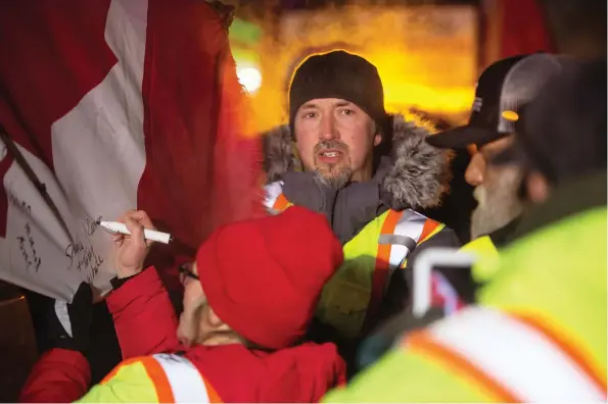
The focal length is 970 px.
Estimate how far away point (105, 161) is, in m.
1.919
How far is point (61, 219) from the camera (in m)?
1.863
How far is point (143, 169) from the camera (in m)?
1.969
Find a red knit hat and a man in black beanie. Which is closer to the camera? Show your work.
Red knit hat: pixel (269, 273), depth ≈ 155.3 cm
Man in black beanie: pixel (359, 186), depth ≈ 200.1 cm
Compare the depths: 155.3 < 200.1
Closer to the camera: red knit hat
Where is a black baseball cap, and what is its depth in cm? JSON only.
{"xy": [500, 99], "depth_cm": 178.8}
